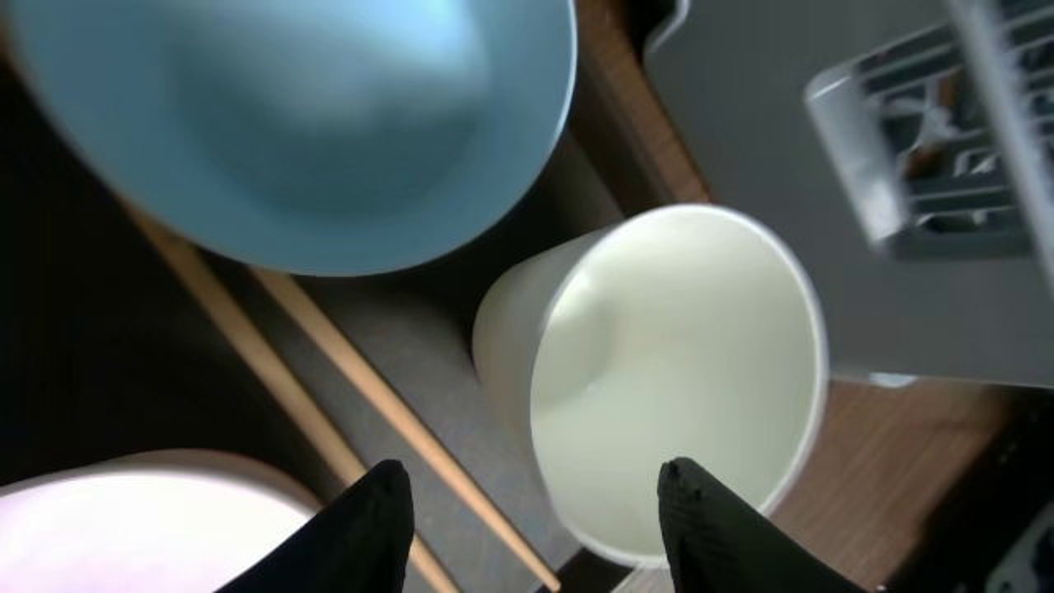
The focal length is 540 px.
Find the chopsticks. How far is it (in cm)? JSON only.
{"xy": [396, 417], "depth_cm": 17.5}
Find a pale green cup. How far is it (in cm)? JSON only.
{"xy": [661, 379], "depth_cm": 16.8}
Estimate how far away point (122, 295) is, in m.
0.148
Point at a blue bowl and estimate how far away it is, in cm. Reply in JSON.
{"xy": [313, 114], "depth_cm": 16.0}
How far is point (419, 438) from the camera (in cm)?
17.8
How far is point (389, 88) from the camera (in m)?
0.165
